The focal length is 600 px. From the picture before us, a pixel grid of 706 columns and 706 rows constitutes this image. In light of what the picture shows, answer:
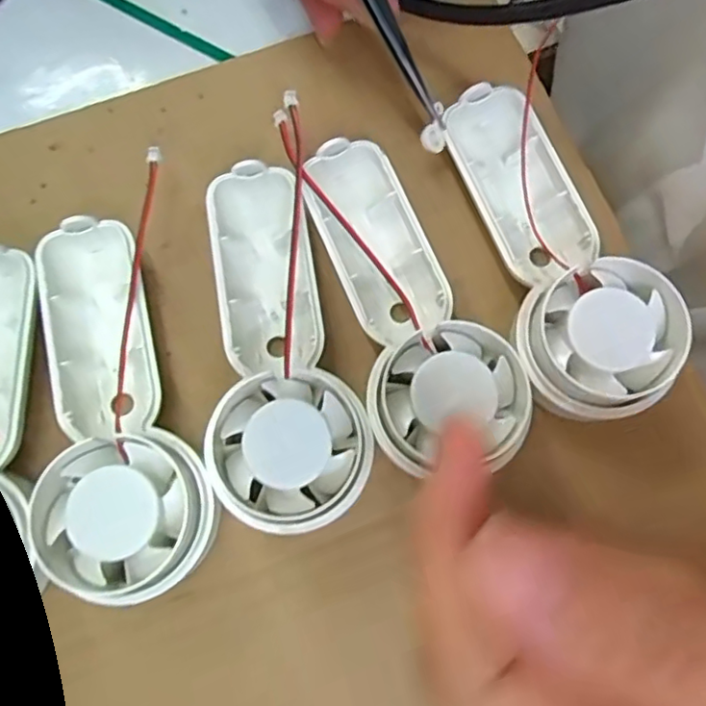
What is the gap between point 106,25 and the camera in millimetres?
224

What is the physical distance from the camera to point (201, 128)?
0.212 m

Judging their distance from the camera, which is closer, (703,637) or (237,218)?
(703,637)

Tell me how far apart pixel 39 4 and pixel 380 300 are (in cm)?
17.2

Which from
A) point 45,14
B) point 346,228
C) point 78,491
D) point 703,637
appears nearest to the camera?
point 703,637

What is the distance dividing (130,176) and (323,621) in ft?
0.525

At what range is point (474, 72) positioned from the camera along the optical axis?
8.57 inches

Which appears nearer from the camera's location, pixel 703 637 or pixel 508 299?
pixel 703 637

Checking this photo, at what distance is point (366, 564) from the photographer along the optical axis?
0.181 m

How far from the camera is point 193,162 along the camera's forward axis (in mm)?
211

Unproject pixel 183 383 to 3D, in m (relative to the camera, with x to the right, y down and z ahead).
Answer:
(-0.055, 0.010, 0.194)

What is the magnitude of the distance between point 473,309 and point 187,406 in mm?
99

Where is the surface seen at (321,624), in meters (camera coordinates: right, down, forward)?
(-0.009, 0.081, 0.178)

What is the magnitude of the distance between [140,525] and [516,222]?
149 mm

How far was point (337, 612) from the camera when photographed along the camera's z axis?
0.586 feet

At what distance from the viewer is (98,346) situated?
0.190m

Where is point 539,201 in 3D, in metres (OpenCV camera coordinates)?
(0.062, -0.051, 0.201)

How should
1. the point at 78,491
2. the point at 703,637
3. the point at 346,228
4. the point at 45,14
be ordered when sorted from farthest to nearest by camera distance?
1. the point at 45,14
2. the point at 346,228
3. the point at 78,491
4. the point at 703,637

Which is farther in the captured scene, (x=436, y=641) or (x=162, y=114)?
(x=162, y=114)

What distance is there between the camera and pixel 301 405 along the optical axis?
6.54 inches

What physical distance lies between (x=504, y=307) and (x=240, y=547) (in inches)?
4.48

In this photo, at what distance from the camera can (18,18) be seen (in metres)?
0.223

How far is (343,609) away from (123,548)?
66 millimetres
